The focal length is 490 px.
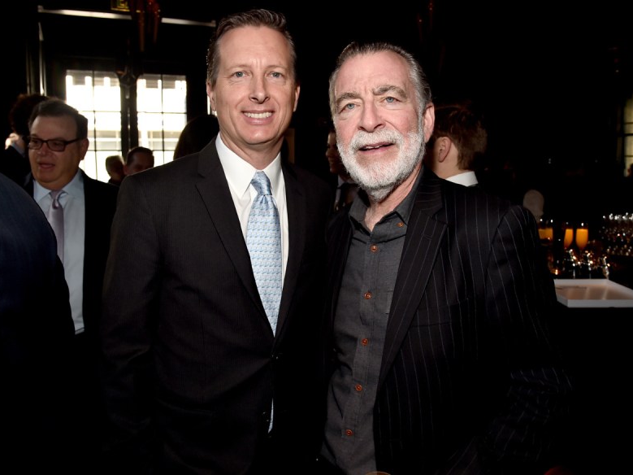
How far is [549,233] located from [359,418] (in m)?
3.91

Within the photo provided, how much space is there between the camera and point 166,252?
144 centimetres

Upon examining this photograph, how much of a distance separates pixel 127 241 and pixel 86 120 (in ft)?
6.17

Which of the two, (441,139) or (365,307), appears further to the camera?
(441,139)

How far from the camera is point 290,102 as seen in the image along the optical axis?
5.61ft

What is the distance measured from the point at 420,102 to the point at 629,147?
10.7 meters

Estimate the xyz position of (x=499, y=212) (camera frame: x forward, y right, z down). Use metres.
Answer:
(1.40, 0.52, -0.07)

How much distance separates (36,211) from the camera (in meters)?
0.87

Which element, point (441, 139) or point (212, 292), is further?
point (441, 139)

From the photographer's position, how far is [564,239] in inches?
165

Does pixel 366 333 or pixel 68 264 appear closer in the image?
pixel 366 333

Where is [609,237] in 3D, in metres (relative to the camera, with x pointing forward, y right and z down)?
(4.50, 2.67, 0.00)

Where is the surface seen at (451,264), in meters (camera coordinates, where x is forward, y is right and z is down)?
(1.42, 0.39, 0.08)

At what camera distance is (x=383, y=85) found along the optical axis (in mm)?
1612

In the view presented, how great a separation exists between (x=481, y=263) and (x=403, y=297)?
0.79 ft

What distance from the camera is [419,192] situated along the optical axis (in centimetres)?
157

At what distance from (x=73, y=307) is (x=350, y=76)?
1.78 m

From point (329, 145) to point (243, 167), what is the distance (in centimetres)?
290

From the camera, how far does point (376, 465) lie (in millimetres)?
1417

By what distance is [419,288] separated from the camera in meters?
1.39

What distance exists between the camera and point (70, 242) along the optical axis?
2.53 meters

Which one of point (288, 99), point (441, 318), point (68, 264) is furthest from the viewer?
point (68, 264)

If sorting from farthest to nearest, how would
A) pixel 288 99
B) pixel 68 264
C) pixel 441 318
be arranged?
pixel 68 264 → pixel 288 99 → pixel 441 318
